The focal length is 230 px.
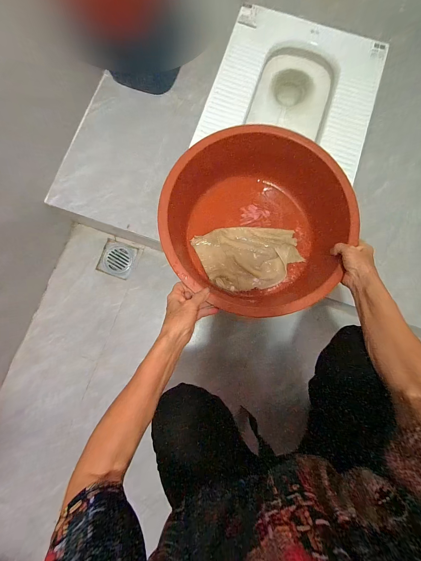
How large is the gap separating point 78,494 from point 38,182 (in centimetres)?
68.0

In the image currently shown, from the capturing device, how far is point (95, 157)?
59.6 centimetres

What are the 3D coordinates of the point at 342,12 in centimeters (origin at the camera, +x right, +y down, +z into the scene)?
(40.3, -82.1, 66.5)

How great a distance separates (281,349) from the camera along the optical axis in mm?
662

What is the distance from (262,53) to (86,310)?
88.9 cm

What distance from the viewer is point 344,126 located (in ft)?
1.983

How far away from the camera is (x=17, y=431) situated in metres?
0.632

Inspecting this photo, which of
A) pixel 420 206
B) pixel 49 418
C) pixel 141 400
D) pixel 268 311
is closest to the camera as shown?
pixel 141 400

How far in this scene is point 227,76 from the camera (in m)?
0.606

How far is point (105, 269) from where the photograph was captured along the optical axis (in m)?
0.694

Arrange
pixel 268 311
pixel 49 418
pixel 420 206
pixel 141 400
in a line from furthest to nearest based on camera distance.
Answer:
pixel 49 418, pixel 420 206, pixel 268 311, pixel 141 400

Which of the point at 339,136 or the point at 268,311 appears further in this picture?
the point at 339,136

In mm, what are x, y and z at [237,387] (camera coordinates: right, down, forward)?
(75, 292, 633)

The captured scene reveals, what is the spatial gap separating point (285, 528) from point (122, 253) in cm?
67.5

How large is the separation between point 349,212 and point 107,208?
1.831 ft

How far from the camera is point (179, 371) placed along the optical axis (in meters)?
0.630

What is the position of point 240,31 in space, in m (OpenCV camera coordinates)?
(0.087, -0.711, 0.618)

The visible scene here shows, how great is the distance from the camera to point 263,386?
0.630 metres

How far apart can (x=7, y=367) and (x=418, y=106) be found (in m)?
1.355

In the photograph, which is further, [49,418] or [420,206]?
[49,418]

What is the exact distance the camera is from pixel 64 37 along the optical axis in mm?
564

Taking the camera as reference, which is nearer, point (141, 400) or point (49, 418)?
point (141, 400)

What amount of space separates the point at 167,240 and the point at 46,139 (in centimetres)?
50.1
